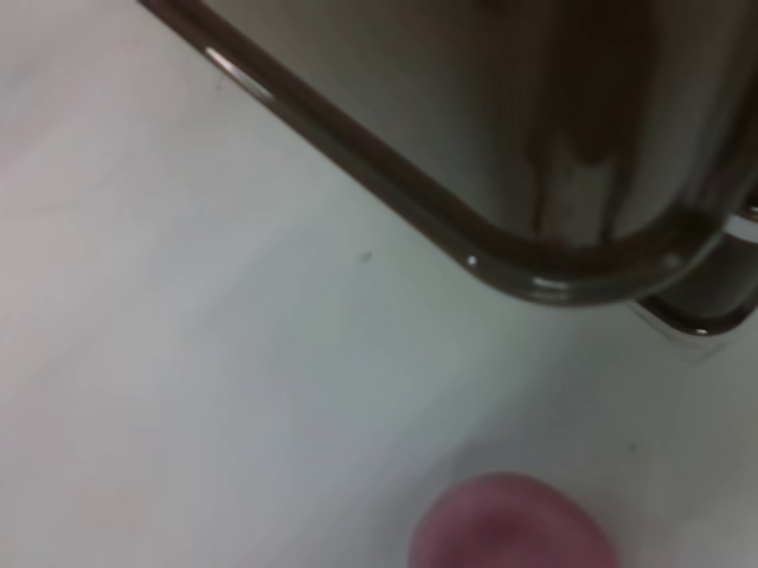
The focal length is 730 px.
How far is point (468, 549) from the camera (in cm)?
26.0
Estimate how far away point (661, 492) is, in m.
0.258
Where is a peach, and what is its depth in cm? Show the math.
Pixel: (515, 525)
Endpoints: (421, 520), (595, 520)
Size in pixels = 595 - 421 = 174 px
True size ≈ 6.1 cm
Depth = focal length × true size / size in pixels = 730 × 6.1 / 174 = 25.6 cm
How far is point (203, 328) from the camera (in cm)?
31.6
